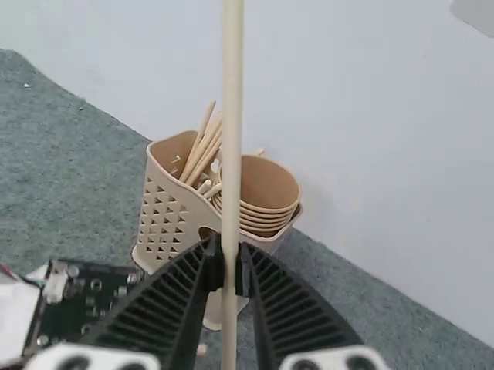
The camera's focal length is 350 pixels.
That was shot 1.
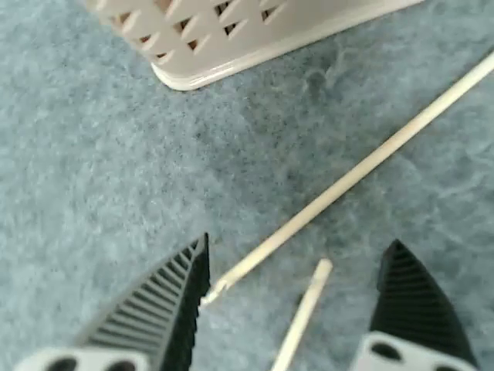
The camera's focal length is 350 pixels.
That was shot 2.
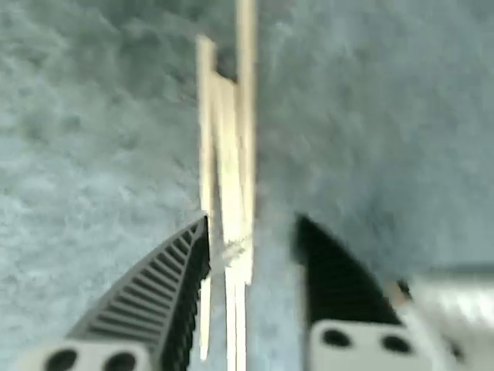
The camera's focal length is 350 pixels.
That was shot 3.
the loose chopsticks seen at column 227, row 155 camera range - 16.5 cm
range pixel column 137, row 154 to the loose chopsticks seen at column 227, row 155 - 4.2 cm
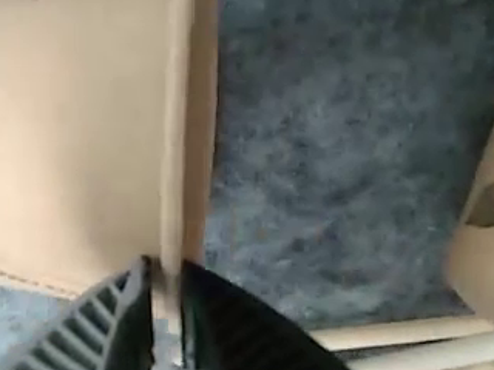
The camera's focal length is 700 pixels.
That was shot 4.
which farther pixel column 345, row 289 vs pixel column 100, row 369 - Pixel column 345, row 289
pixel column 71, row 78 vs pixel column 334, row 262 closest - Pixel column 71, row 78
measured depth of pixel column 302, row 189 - 16.2 cm
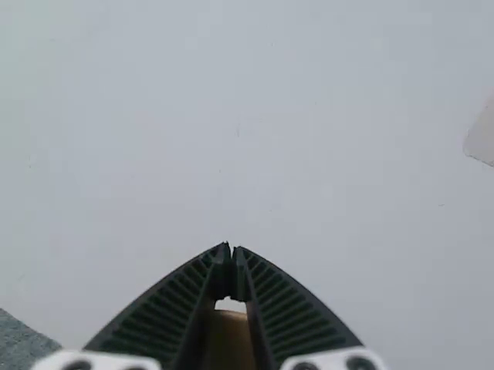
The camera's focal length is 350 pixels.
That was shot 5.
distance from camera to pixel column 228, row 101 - 30.7 cm
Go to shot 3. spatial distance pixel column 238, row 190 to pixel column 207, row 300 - 7.7 cm
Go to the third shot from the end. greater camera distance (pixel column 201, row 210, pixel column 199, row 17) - Pixel column 201, row 210
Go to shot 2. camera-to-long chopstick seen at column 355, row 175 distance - 13.9 cm
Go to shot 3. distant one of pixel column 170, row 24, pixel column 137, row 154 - Pixel column 137, row 154
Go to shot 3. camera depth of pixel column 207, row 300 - 20.9 cm
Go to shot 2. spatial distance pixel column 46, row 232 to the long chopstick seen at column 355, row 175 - 13.8 cm
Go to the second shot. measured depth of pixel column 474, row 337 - 14.1 cm
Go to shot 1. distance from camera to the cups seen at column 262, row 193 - 34.2 cm
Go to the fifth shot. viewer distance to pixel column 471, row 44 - 26.2 cm
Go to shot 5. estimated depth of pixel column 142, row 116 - 32.2 cm
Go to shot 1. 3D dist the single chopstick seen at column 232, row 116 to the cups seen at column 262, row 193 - 22.8 cm
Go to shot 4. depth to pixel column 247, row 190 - 16.1 cm
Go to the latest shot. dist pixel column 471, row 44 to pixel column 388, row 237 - 15.8 cm
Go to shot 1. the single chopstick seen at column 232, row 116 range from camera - 11.7 cm
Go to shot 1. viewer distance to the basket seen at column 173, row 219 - 33.8 cm
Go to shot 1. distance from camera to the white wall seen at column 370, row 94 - 41.4 cm
